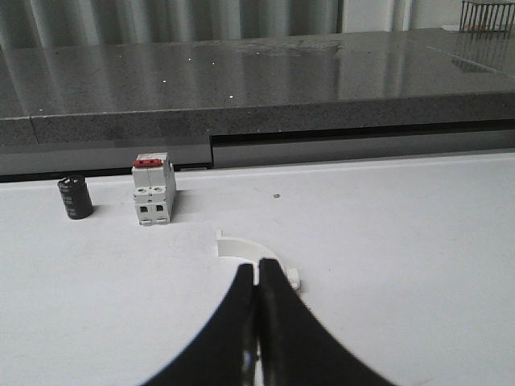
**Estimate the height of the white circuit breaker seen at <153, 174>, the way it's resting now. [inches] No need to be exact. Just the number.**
3

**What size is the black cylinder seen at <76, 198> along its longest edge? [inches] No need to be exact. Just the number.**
2

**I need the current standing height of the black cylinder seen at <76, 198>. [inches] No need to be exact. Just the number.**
2

